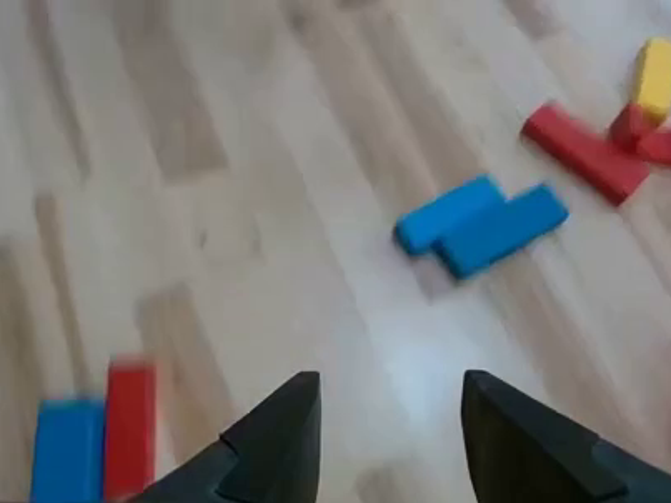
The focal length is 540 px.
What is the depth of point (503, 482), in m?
0.083
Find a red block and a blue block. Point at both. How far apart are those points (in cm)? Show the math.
Red block: pixel (613, 172), depth ≈ 37.6 cm
Blue block: pixel (423, 225), depth ≈ 35.4 cm
Difference across the image ≈ 14.2 cm
Depth difference = 37.6 − 35.4 = 2.2 cm
Total distance = √(difference across the image² + depth difference²) = √(14.2² + 2.2²) = 14.4 cm
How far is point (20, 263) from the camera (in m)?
0.346
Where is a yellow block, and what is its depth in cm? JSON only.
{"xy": [660, 55], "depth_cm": 41.8}
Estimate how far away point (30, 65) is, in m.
0.407
